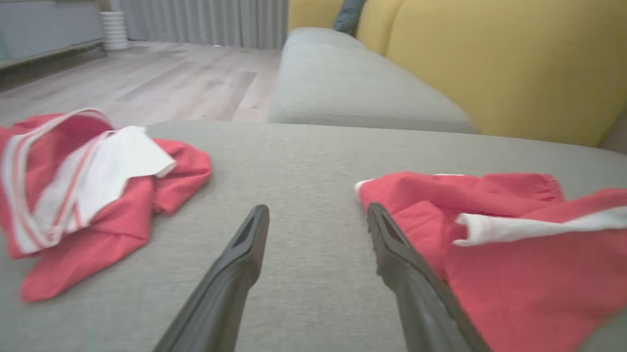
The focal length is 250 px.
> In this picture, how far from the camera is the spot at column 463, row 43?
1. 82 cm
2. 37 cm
1
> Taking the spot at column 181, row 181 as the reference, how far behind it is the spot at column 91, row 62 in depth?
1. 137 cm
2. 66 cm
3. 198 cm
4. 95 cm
3
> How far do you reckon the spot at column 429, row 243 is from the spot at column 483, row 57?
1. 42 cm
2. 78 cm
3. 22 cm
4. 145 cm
2
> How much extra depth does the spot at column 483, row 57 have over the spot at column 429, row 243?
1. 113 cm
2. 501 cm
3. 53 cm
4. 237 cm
3
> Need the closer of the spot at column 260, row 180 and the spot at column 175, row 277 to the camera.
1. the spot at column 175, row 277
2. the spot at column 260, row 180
1
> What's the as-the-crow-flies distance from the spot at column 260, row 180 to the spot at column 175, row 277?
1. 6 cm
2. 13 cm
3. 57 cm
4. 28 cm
2
